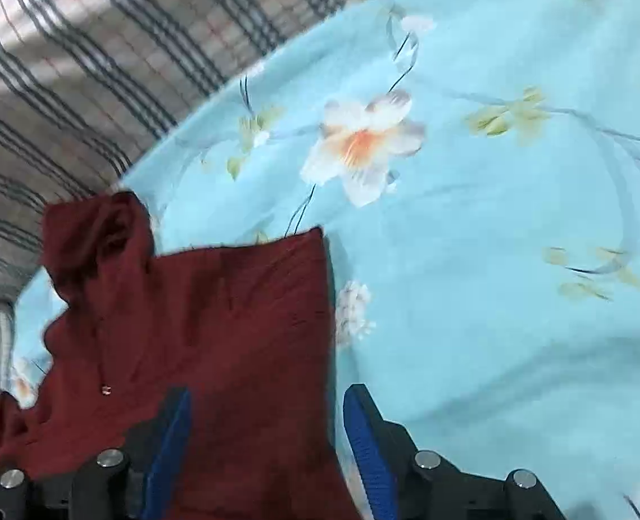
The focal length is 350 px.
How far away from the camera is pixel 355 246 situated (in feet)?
0.714

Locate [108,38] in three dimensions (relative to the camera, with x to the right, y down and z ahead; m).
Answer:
(-0.220, -0.262, 0.280)

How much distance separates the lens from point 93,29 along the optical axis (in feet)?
0.870

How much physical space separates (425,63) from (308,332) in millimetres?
240

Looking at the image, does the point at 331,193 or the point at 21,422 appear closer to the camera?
the point at 331,193

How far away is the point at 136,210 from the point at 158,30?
21.5 cm

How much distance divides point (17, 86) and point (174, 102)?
208 mm

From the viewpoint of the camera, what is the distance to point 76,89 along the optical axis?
0.299 m

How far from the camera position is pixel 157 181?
1.207 feet

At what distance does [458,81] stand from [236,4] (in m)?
0.250

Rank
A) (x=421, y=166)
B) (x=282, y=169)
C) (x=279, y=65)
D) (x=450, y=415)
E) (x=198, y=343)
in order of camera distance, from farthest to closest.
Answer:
(x=279, y=65) → (x=282, y=169) → (x=198, y=343) → (x=421, y=166) → (x=450, y=415)

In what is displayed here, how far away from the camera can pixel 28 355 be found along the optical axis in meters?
0.382

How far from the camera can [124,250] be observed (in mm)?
331

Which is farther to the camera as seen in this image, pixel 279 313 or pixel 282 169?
pixel 282 169

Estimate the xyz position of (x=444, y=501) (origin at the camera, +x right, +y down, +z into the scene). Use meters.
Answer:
(0.031, 0.053, 0.062)

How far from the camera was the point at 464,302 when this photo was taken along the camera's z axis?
0.160 m

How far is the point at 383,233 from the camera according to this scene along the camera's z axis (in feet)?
0.687

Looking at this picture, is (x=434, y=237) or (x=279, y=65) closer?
(x=434, y=237)

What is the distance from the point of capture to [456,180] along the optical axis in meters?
0.196

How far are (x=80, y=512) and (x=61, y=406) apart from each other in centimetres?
34.9

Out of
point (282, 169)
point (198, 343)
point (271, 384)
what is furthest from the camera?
point (282, 169)

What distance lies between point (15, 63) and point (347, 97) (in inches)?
15.41

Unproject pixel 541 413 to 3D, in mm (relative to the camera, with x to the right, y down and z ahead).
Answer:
(93, 57, 110)
